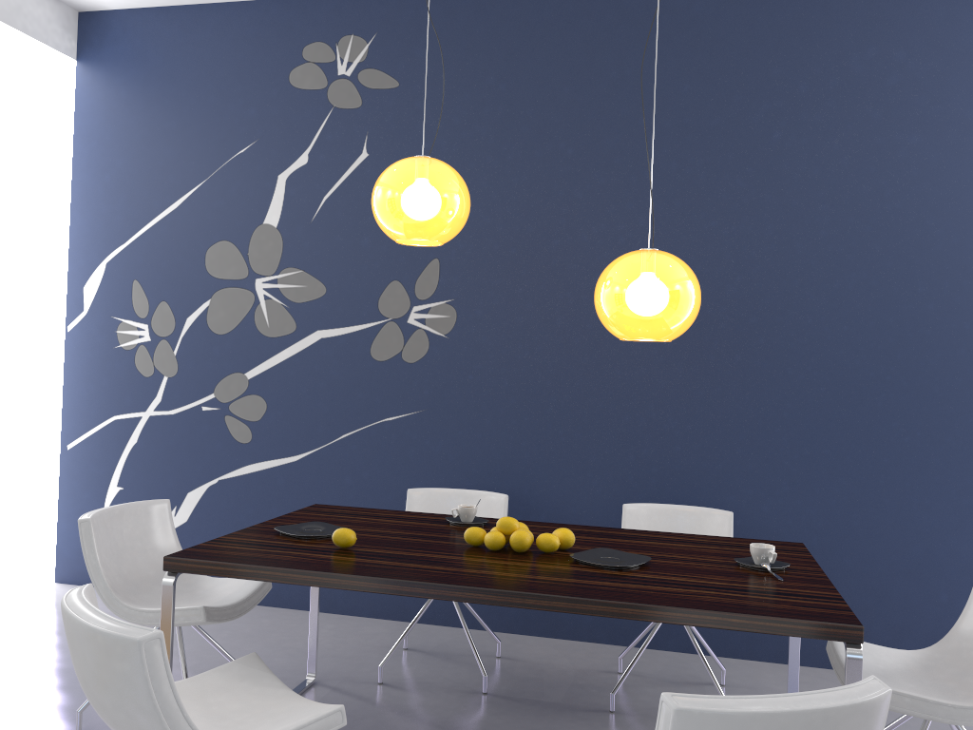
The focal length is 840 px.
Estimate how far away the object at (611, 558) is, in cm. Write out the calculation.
Opposite edges: (573, 554), (644, 564)
Actual span ~ 24.2 cm
Apparent span = sqrt((644 - 573)**2 + (564 - 554)**2) = 72 px
Distance = focal length * actual span / apparent span = 840 * 24.2 / 72 = 282.3 cm
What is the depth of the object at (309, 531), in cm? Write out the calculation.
Opposite edges: (274, 528), (337, 528)
Actual span ~ 22.9 cm
Apparent span = 337 - 274 = 63 px
Distance = focal length * actual span / apparent span = 840 * 22.9 / 63 = 305.3 cm
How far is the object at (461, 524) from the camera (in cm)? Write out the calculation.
Opposite edges: (446, 521), (487, 522)
Actual span ~ 16.7 cm
Apparent span = sqrt((487 - 446)**2 + (522 - 521)**2) = 41 px
Distance = focal length * actual span / apparent span = 840 * 16.7 / 41 = 342.1 cm
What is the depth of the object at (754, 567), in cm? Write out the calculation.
Opposite edges: (734, 560), (789, 566)
Actual span ~ 18.6 cm
Apparent span = sqrt((789 - 734)**2 + (566 - 560)**2) = 55 px
Distance = focal length * actual span / apparent span = 840 * 18.6 / 55 = 284.1 cm
